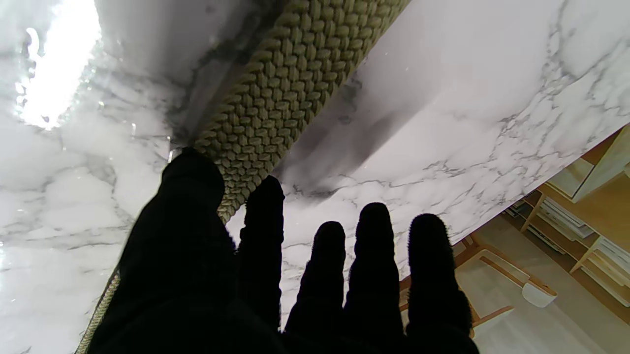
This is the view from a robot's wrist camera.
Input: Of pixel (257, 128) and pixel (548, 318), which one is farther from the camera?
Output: pixel (548, 318)
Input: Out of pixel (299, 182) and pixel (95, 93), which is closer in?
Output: pixel (95, 93)
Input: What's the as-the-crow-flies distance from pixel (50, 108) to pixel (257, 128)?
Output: roughly 2.5 inches
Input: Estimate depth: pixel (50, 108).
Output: roughly 3.2 inches
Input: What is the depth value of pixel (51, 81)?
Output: roughly 3.0 inches
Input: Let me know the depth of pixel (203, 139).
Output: roughly 3.9 inches
